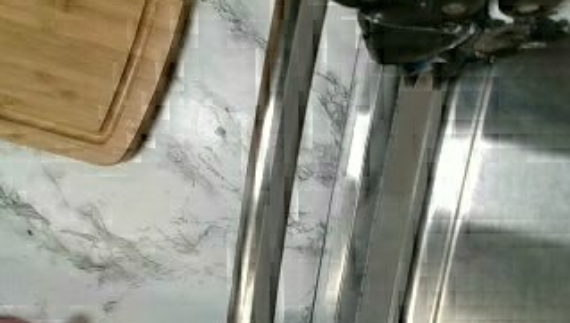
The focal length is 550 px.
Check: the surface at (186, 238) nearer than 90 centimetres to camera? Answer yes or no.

Yes

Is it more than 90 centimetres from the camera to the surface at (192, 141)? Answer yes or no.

No

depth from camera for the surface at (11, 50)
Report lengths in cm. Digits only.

40.2

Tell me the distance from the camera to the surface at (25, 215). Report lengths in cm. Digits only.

43.8

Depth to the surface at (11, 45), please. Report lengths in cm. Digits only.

40.1

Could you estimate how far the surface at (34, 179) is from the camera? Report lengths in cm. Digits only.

43.3

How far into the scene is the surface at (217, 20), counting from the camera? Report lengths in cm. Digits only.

40.2

